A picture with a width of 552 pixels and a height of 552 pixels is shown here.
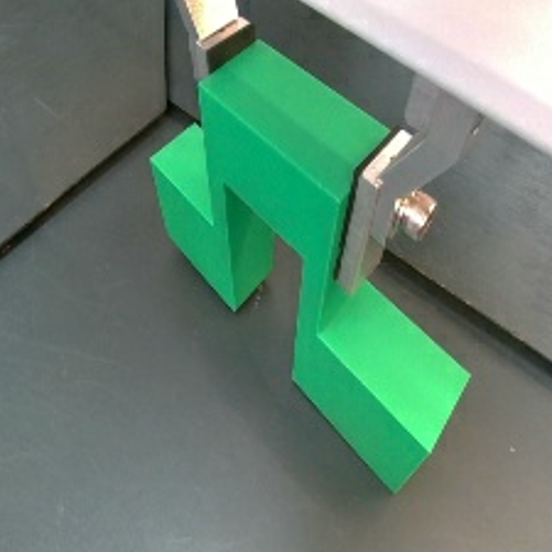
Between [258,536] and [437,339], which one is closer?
[258,536]

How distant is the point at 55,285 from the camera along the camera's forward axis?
0.22 meters

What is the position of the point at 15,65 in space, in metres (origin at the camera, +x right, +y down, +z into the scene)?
(-0.165, -0.101, 0.236)

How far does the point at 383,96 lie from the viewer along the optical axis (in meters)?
0.23

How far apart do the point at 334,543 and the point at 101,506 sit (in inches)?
3.99

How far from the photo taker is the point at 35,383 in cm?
19.3

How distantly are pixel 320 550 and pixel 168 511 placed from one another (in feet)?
0.22

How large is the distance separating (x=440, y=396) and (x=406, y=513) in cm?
4.4

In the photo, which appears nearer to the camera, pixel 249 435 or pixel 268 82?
pixel 268 82

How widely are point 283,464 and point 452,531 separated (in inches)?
2.90

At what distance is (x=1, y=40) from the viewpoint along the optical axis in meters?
0.23

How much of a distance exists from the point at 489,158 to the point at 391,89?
0.197 feet

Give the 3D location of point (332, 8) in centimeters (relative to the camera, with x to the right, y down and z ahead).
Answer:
(1.2, -4.2, 8.1)

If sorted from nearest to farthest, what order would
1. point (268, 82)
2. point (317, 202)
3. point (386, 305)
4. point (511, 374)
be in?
point (317, 202) < point (268, 82) < point (386, 305) < point (511, 374)

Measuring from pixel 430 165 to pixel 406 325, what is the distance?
0.08 metres

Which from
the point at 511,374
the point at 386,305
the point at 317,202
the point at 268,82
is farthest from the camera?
the point at 511,374

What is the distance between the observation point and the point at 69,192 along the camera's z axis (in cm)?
26.2

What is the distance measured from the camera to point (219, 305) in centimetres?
21.7

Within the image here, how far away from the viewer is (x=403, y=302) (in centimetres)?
21.9

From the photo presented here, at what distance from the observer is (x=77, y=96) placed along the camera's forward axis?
0.846 ft

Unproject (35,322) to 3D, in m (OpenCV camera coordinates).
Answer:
(-0.136, 0.020, 0.210)

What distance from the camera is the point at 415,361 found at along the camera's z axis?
0.519ft

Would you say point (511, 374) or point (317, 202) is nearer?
point (317, 202)
